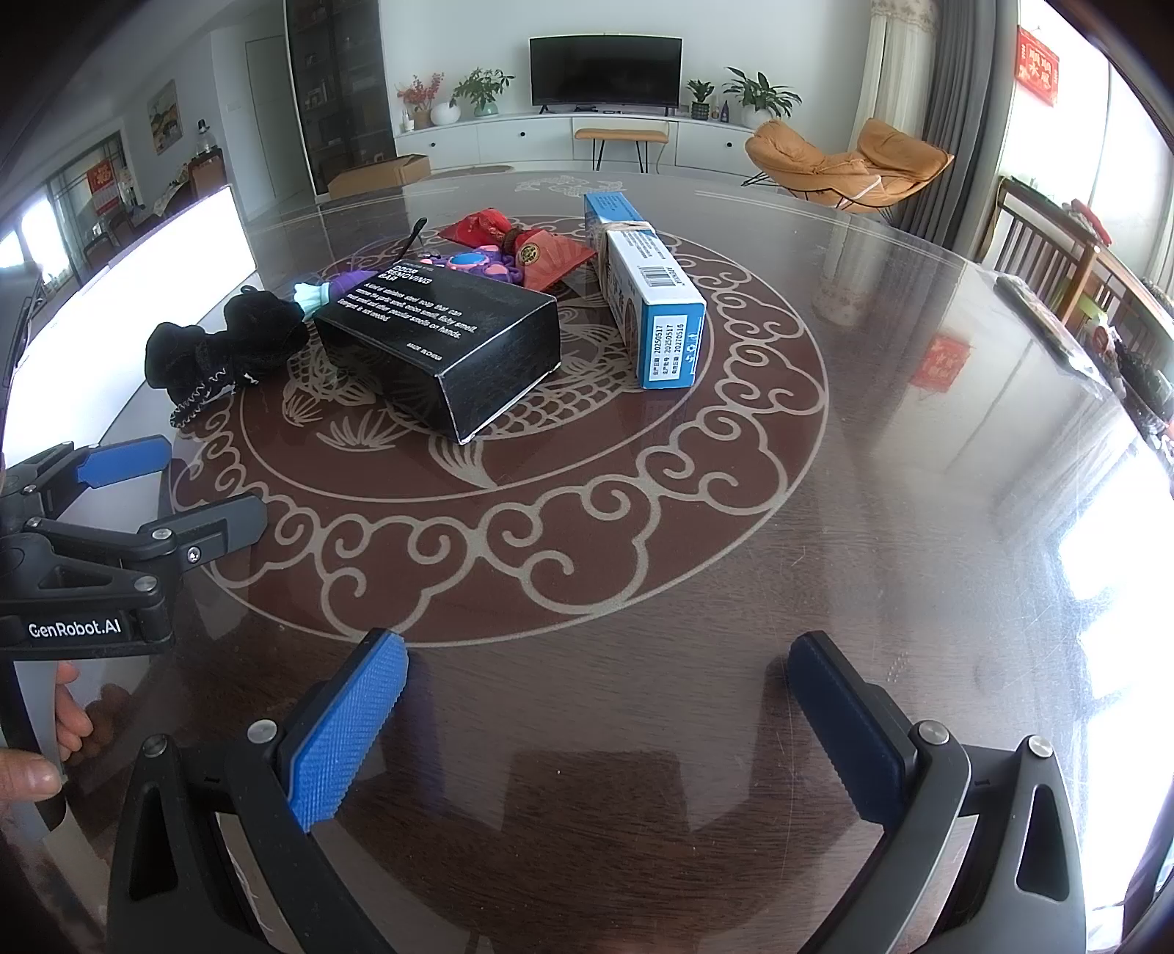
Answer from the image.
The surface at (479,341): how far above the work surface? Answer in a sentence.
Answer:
Its height is 3.5 centimetres.
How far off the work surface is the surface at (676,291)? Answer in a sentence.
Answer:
Its height is 4.1 centimetres.
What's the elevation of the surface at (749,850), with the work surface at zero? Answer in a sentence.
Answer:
It's 0.0 centimetres up.
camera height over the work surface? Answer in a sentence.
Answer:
The camera is at 11.6 centimetres.
